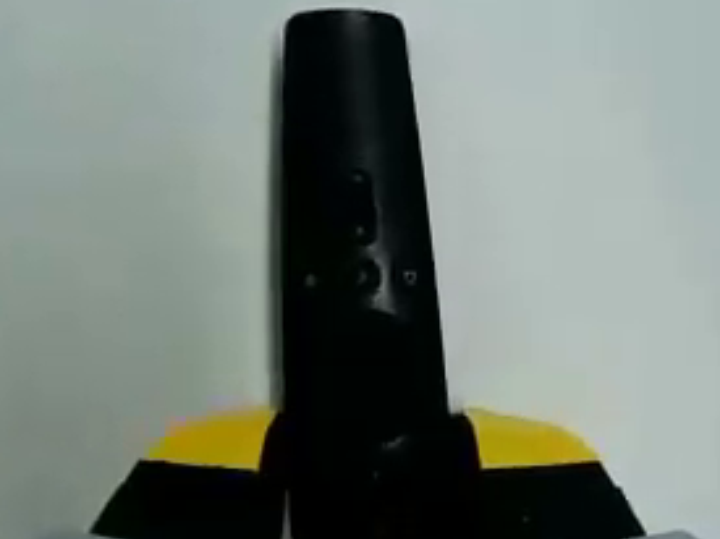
Is the remote seen at (354, 270) at less than 0.07 metres from the camera? (yes/no) Answer: no
what is distance of point (179, 48) to the camera
Report lengths in meters. Round it. Tell me briefly. Answer: Measured from the camera, point (179, 48) is 0.17 metres away.
distance from camera to point (357, 121)? Report lengths in meters. Round it. Answer in a sentence. Answer: Relative to the camera, point (357, 121) sits at a depth of 0.14 metres.
Next, the distance between point (572, 22) and the remote seen at (354, 270). Report lengths in meters. Round it. Answer in a sentence. Answer: Measured point to point, point (572, 22) and the remote seen at (354, 270) are 0.12 metres apart.
How far does point (252, 451) lie from the point of view of this shot? Report lengths in meters. Round it. Tell me briefly. Answer: Point (252, 451) appears at a camera distance of 0.10 metres.
Does point (527, 108) fall at a range of less than 0.08 metres from the camera? (yes/no) Answer: no
If I drew a straight line from point (179, 48) to point (527, 108), how long would it be? Report lengths in meters. Round it. Tell me briefly. Answer: Between point (179, 48) and point (527, 108), the distance is 0.12 metres.
What's the depth to point (234, 270)? Report lengths in meters. Round it. Answer in a sentence. Answer: The distance from the camera to point (234, 270) comes out to 0.15 metres.
